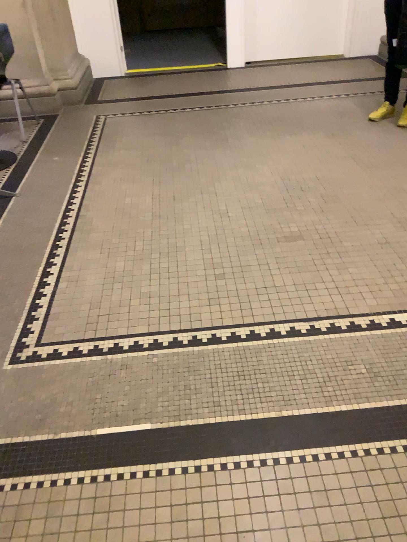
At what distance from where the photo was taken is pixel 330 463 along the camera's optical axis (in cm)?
132

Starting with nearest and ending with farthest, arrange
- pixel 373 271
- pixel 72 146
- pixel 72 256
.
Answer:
pixel 373 271 → pixel 72 256 → pixel 72 146

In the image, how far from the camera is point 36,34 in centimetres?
402

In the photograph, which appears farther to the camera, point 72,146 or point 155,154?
point 72,146

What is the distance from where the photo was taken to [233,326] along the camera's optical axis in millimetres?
1828

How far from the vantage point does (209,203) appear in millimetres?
2656

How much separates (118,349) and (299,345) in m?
0.70

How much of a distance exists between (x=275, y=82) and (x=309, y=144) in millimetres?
1689

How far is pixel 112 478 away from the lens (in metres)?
1.32

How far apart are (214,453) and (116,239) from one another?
1.35 m

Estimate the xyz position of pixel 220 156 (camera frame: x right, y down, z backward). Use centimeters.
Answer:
(13, -77, -319)

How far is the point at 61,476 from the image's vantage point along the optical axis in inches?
52.7

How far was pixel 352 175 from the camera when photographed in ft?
9.31

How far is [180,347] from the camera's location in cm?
175

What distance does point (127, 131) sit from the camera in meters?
3.76

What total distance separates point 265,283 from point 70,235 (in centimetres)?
113

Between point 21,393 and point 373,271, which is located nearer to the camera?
point 21,393

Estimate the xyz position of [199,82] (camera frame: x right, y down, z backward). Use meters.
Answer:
(-0.04, -1.98, -4.85)

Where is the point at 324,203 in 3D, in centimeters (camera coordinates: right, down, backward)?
(70, -36, -258)

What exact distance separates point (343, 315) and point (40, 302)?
1.31 m

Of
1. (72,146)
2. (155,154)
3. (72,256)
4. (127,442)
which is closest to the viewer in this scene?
(127,442)

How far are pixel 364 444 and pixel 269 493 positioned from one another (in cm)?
33

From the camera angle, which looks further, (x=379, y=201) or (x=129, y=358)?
(x=379, y=201)
